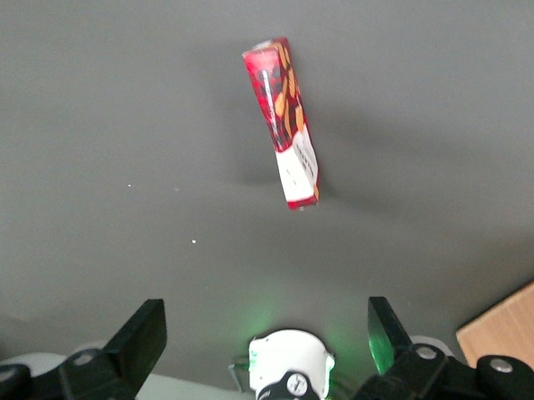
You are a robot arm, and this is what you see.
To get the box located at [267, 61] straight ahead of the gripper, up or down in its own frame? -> up
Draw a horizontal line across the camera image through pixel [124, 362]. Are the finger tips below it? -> no
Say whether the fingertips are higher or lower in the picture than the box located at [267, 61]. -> lower
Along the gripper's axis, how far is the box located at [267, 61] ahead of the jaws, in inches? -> about 10.3 in
